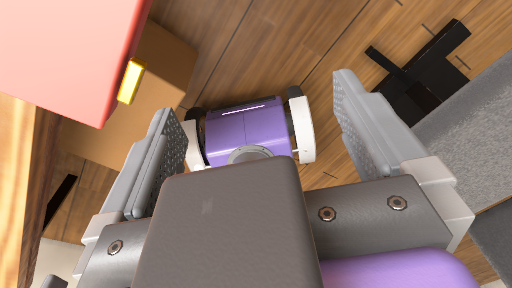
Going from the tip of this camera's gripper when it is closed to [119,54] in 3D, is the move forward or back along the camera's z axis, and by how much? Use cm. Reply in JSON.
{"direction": "forward", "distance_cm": 12.7}

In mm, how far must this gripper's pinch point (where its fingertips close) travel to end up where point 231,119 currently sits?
928

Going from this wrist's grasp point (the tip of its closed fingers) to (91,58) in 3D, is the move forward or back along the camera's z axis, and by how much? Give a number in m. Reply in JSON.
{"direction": "forward", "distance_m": 0.129}

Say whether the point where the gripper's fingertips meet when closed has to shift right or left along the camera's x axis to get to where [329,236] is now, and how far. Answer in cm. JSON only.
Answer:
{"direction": "right", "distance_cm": 1.9}

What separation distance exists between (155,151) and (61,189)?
175.9 cm

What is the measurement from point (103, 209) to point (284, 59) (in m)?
1.143

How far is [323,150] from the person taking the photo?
1.532 m

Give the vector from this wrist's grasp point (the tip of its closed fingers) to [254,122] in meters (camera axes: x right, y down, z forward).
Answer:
(-0.005, -0.066, 0.889)

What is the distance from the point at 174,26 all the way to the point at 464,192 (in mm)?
1263

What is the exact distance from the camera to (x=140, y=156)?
120 millimetres

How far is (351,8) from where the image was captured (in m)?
1.025

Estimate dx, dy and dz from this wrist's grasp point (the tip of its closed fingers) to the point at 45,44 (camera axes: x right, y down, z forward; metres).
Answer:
(-0.224, -0.085, 0.117)

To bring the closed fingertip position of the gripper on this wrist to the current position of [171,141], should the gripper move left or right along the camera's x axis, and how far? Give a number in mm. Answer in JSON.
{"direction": "left", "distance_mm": 46}

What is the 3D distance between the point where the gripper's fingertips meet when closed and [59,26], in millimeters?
248

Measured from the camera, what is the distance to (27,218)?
0.601 meters

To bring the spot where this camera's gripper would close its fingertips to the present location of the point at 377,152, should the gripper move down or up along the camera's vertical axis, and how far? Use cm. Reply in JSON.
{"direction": "down", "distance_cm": 2.5}

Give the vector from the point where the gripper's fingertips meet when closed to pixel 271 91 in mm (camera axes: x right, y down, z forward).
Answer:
(77, -236, 1099)

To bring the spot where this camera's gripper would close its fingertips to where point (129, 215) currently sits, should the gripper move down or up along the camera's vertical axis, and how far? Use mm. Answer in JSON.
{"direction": "down", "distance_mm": 49}

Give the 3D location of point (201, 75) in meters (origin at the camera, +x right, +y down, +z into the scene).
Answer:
(-0.253, -0.318, 1.186)

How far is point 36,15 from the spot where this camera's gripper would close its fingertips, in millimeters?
262
